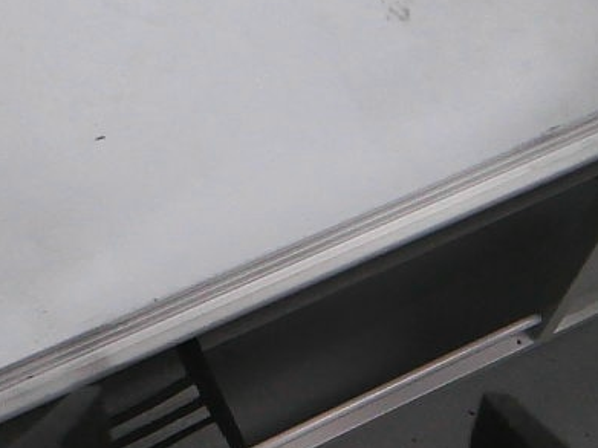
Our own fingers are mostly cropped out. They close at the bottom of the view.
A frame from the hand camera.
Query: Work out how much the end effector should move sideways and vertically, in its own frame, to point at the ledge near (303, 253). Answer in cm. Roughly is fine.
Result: 1 centimeter right, 4 centimeters down
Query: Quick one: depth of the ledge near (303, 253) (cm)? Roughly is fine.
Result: 30 centimeters
